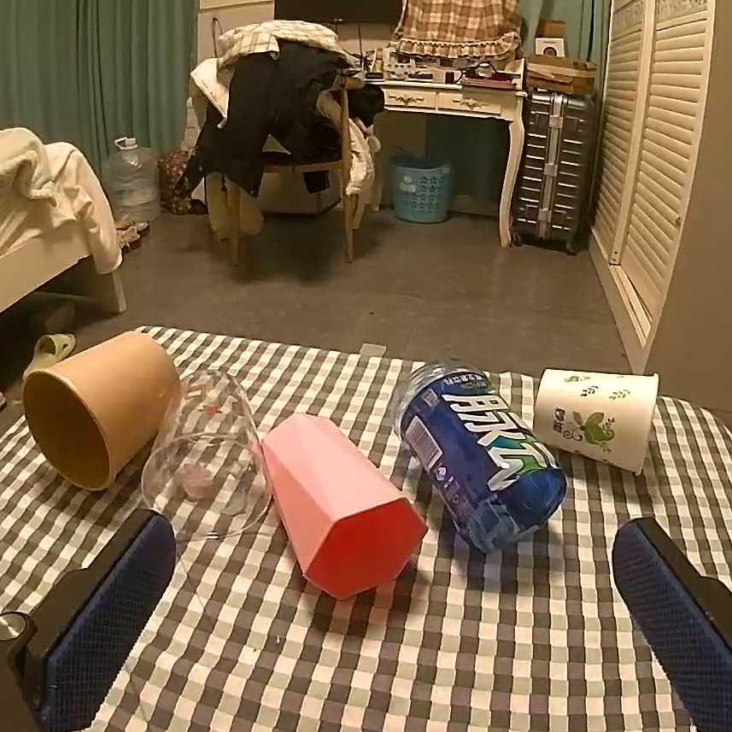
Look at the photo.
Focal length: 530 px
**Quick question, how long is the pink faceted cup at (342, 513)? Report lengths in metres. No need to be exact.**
A ruler laid along the pink faceted cup at (342, 513) would read about 0.11 m.

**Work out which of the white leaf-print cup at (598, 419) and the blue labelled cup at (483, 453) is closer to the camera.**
Of the blue labelled cup at (483, 453) and the white leaf-print cup at (598, 419), the one nearer the lens is the blue labelled cup.

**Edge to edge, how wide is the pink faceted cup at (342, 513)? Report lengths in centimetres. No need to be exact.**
For the pink faceted cup at (342, 513), the width is 6 cm.

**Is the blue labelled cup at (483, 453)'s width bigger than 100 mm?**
no

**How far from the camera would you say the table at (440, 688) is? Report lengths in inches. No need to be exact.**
Relative to the camera, the table at (440, 688) sits at a depth of 8 in.

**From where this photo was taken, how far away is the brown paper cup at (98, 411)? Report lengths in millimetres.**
The depth of the brown paper cup at (98, 411) is 270 mm.

